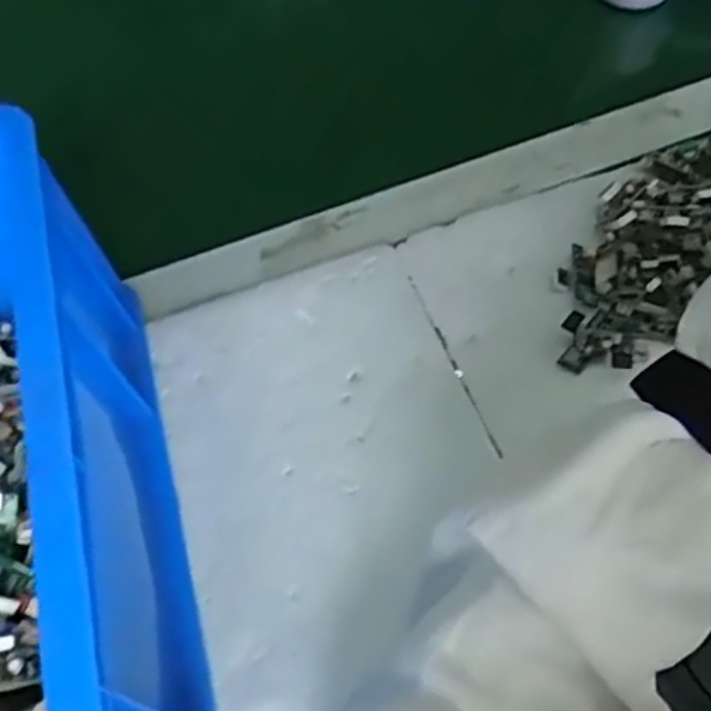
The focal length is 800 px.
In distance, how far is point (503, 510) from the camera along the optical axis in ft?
0.823

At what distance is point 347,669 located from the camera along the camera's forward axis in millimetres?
333

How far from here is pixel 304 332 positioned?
42.5 cm

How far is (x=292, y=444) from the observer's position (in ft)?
1.289

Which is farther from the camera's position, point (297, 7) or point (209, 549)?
point (297, 7)

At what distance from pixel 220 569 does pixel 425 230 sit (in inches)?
8.59

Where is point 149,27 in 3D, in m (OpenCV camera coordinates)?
(-0.225, -0.361, 0.910)

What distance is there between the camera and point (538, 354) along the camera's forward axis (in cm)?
40.5

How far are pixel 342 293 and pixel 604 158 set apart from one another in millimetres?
186

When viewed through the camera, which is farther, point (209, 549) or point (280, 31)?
point (280, 31)

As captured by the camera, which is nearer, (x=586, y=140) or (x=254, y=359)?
(x=254, y=359)

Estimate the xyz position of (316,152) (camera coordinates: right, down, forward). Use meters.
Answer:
(-0.043, -0.226, 0.907)

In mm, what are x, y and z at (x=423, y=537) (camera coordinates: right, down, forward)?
(31, 82, 361)

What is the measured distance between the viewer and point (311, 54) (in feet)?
2.639

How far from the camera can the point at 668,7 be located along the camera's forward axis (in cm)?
56.2

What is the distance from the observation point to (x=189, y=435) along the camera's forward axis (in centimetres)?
40.0

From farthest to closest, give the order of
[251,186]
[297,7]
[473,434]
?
[251,186] > [297,7] > [473,434]

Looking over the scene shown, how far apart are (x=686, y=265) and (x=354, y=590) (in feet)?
0.772

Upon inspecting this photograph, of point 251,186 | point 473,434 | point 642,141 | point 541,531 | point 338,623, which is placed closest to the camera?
point 541,531

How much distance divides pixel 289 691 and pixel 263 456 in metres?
0.109

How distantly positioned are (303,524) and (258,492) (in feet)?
0.090

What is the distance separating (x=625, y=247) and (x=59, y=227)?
0.912 feet

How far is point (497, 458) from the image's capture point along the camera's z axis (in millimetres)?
377
